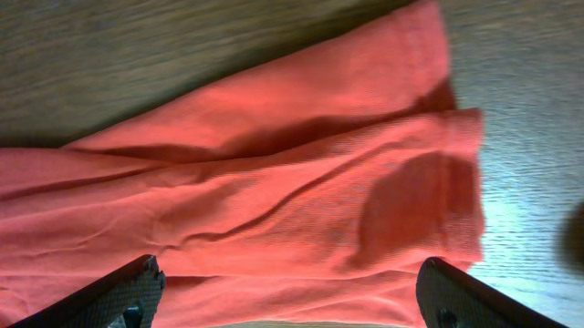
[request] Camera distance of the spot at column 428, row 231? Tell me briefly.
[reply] 129 millimetres from the camera.
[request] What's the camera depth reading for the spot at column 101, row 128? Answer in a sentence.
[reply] Its depth is about 176 millimetres.
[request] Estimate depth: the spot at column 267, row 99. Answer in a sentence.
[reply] It's roughly 142 millimetres from the lens.
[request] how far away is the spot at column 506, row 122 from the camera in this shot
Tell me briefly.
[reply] Depth: 140 millimetres.
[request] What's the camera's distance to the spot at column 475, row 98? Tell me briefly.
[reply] About 137 millimetres.
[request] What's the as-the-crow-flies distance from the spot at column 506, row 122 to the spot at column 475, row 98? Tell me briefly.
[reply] Looks like 20 millimetres.
